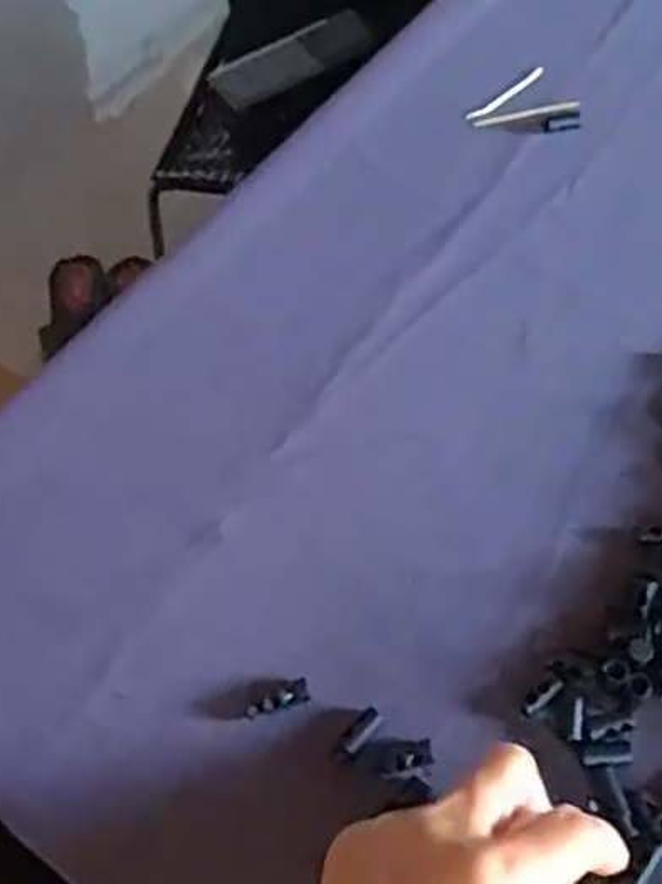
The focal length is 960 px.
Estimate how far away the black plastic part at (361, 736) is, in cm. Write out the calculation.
Edge pixels: (378, 710), (337, 758)
Physical span ~ 2.3 cm
Span in pixels = sqrt((378 - 337)**2 + (758 - 710)**2) = 63 px
Distance = focal length * physical span / span in pixels = 960 * 2.3 / 63 = 35.0 cm
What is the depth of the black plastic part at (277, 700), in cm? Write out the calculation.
Edge pixels: (244, 713), (310, 694)
Physical span ~ 2.5 cm
Span in pixels = sqrt((310 - 244)**2 + (713 - 694)**2) = 69 px
Distance = focal length * physical span / span in pixels = 960 * 2.5 / 69 = 34.8 cm
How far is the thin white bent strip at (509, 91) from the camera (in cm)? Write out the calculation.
Edge pixels: (467, 121), (543, 69)
Physical span ~ 5.0 cm
Span in pixels = sqrt((543 - 467)**2 + (121 - 69)**2) = 92 px
Distance = focal length * physical span / span in pixels = 960 * 5.0 / 92 = 52.2 cm
